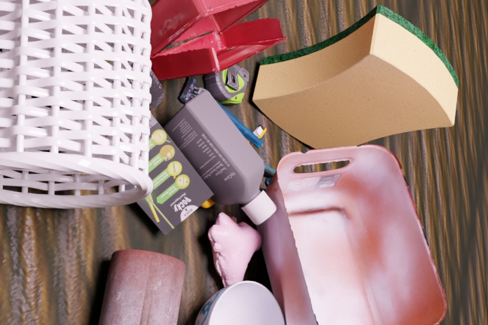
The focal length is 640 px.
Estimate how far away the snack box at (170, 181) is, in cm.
77.7
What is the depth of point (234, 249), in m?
0.846
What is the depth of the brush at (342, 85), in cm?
93.7
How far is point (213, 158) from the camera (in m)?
0.796
